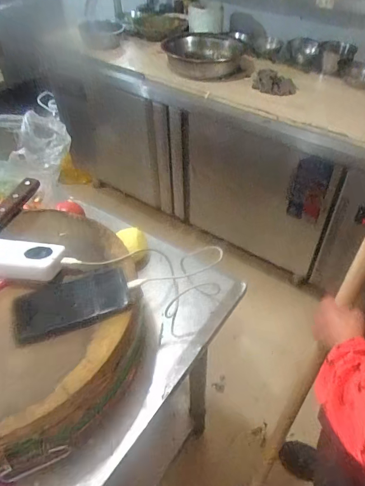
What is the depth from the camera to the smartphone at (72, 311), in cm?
53.3
